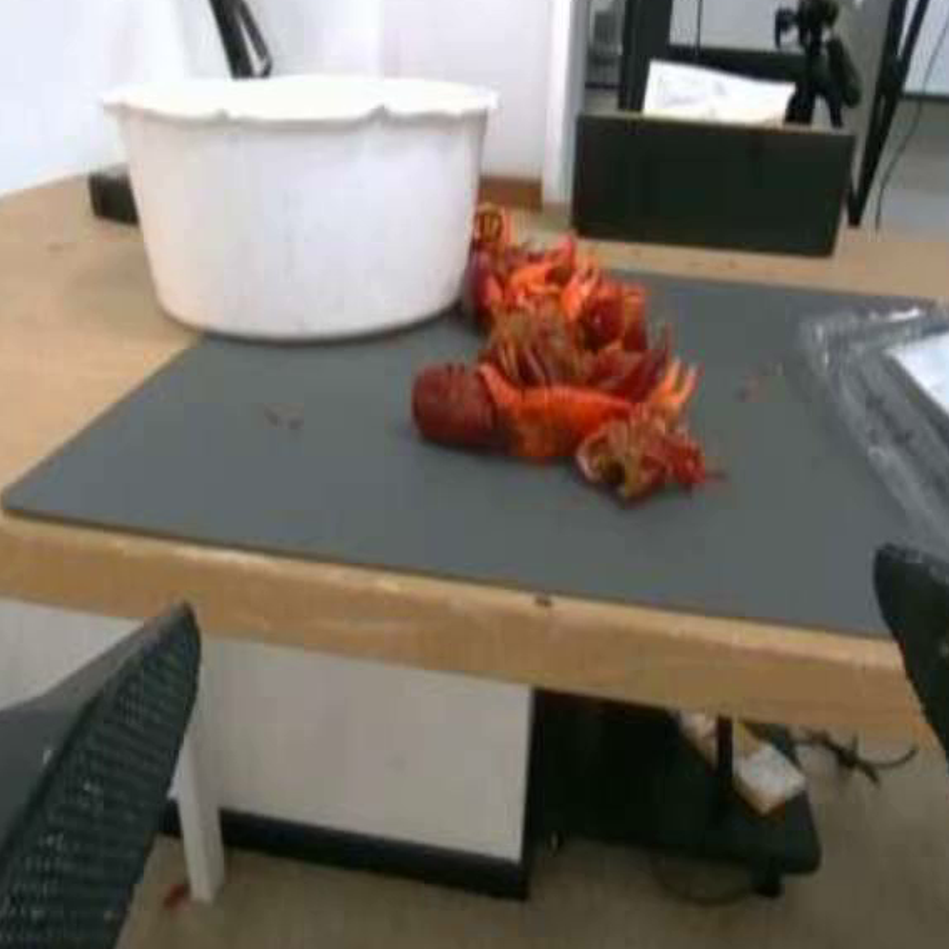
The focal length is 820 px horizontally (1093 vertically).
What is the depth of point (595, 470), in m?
0.316
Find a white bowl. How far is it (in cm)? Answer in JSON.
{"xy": [306, 202], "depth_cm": 39.8}
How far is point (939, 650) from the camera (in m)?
0.102
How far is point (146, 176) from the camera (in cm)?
42.1
